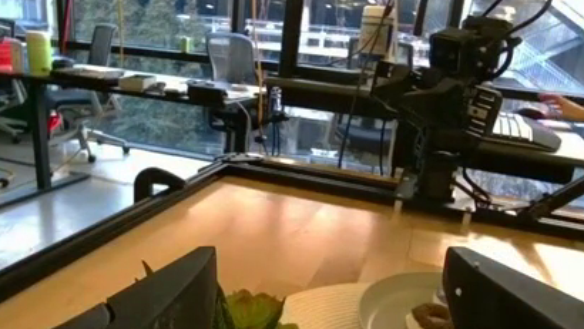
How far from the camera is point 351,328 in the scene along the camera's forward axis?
411mm

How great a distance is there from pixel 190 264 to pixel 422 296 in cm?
41.7

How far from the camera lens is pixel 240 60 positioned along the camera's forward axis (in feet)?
11.102

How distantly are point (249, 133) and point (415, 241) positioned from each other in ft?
6.134

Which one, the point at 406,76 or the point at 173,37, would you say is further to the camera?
the point at 173,37

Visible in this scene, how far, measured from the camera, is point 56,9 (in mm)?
3773

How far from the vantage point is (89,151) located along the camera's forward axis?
373.7 centimetres

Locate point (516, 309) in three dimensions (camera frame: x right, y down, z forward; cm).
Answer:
(3.9, 2.5, 7.9)

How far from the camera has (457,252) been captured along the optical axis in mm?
103

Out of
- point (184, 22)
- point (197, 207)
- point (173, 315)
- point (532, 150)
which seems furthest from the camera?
point (184, 22)

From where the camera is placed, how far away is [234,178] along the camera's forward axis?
832mm

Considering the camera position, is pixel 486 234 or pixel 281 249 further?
pixel 486 234

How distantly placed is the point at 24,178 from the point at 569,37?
393.7cm

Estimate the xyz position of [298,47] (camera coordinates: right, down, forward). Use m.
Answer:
(0.016, -0.298, 1.201)

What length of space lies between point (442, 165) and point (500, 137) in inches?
14.72

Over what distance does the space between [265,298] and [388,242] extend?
356mm

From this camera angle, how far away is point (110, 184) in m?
3.454

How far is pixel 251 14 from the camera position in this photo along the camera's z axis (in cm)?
346.0

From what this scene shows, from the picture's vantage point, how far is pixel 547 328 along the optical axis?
2.79 inches

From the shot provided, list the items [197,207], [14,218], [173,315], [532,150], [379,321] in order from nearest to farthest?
1. [173,315]
2. [379,321]
3. [197,207]
4. [532,150]
5. [14,218]

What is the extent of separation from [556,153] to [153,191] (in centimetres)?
82.8

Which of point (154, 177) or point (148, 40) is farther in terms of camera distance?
point (148, 40)

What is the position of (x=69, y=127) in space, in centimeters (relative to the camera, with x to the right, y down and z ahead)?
(-183.1, -30.1, 379.6)
